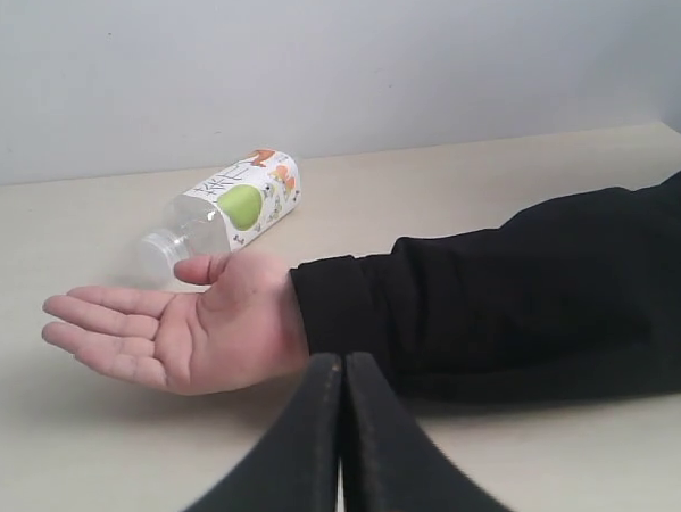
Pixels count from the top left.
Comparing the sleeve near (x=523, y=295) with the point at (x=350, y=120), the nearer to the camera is the sleeve near (x=523, y=295).
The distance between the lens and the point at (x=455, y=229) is 51 cm.
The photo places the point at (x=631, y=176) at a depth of 56 cm.
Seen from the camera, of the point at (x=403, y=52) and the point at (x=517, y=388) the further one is the point at (x=403, y=52).
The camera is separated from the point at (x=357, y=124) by 65 cm.
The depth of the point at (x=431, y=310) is 29 cm.
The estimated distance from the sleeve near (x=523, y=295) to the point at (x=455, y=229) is 23 cm.
